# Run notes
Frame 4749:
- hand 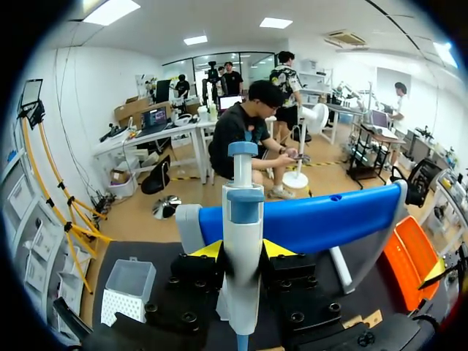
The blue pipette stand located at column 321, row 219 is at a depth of 0.13 metres.
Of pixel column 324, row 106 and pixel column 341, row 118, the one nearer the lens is pixel column 324, row 106.
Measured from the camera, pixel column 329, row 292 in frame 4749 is 0.25 metres away.
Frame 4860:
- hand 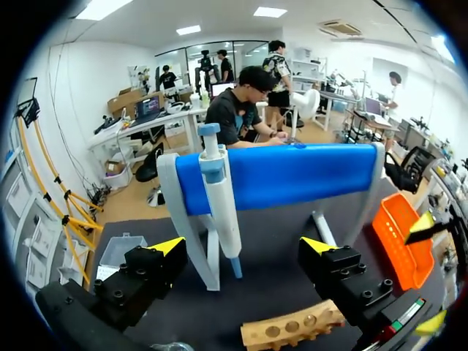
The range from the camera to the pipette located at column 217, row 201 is 0.13 metres.
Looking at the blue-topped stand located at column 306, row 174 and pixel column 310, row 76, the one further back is pixel column 310, row 76.
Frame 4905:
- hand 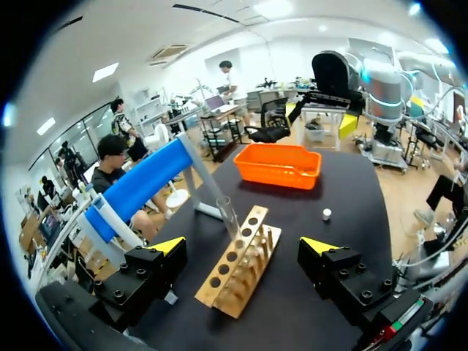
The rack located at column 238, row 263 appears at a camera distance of 0.26 metres.
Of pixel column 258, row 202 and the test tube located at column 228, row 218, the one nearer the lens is the test tube located at column 228, row 218.
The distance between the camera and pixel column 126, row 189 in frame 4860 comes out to 1.74 metres.
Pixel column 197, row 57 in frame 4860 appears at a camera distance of 3.78 metres.
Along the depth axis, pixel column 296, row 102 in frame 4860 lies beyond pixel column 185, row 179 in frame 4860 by 1.13 metres.
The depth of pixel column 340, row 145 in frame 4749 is 2.63 metres.
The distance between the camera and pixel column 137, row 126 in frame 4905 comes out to 3.55 metres.
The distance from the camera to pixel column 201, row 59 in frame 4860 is 2.03 metres.
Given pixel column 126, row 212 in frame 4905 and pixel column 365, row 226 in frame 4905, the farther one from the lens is pixel column 365, row 226 in frame 4905.
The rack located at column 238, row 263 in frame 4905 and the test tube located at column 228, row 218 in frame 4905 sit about 0.10 metres from each other.
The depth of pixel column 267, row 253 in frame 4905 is 0.32 metres.
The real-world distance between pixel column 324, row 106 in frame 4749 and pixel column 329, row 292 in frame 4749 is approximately 1.43 metres.
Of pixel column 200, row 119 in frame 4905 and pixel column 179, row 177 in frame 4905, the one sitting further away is pixel column 179, row 177 in frame 4905.
